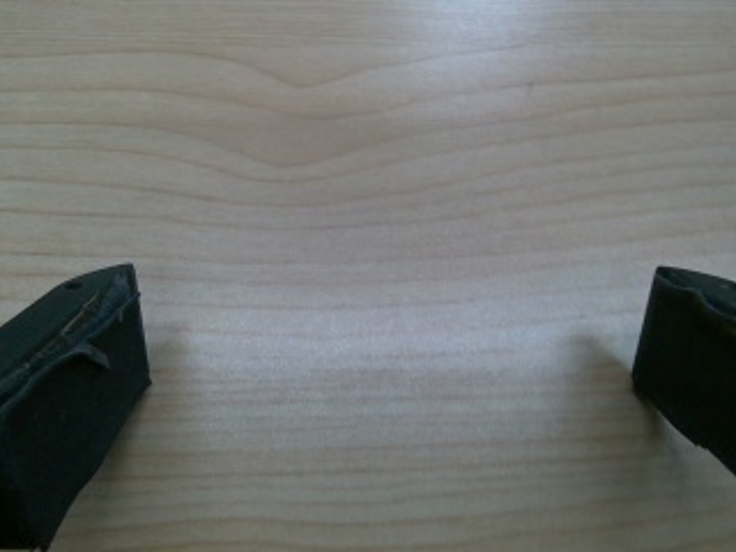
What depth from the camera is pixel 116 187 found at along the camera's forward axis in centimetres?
11.2

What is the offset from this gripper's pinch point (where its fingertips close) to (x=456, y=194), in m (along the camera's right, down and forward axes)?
(0.017, -0.021, 0.003)

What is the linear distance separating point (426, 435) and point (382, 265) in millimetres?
35

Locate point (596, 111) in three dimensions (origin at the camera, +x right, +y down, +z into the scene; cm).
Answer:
(5.6, -4.1, 12.6)

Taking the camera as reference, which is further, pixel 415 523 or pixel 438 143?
pixel 438 143

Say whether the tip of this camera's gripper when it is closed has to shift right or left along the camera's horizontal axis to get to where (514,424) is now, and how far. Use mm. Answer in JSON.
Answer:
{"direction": "right", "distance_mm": 24}

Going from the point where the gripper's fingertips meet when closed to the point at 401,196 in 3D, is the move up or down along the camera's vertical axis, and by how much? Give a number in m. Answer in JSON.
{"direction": "up", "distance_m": 0.020}

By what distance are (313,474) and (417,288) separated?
4.2cm

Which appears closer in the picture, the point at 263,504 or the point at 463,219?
the point at 263,504

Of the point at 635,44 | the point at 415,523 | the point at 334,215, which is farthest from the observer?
the point at 635,44

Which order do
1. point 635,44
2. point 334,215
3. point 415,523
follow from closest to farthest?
point 415,523 < point 334,215 < point 635,44

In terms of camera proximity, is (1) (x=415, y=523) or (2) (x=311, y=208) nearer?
(1) (x=415, y=523)

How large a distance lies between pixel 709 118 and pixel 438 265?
81mm

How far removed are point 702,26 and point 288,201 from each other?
12.4cm

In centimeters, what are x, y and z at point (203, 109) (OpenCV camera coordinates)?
(-4.1, -4.2, 12.3)

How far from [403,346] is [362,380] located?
11 millimetres

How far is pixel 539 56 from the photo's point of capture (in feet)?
0.440

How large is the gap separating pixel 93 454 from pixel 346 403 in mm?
43

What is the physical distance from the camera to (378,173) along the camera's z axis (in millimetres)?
116

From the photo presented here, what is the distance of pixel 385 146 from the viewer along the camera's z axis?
0.393 feet

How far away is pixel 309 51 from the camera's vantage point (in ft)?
0.435

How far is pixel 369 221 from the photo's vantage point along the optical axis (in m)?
0.111

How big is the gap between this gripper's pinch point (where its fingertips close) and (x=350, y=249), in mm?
11

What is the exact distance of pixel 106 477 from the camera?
86 millimetres

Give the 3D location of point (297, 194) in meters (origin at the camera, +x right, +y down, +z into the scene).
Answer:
(-0.016, -0.019, 0.113)

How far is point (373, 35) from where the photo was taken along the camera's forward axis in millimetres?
136

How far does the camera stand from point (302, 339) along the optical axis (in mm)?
99
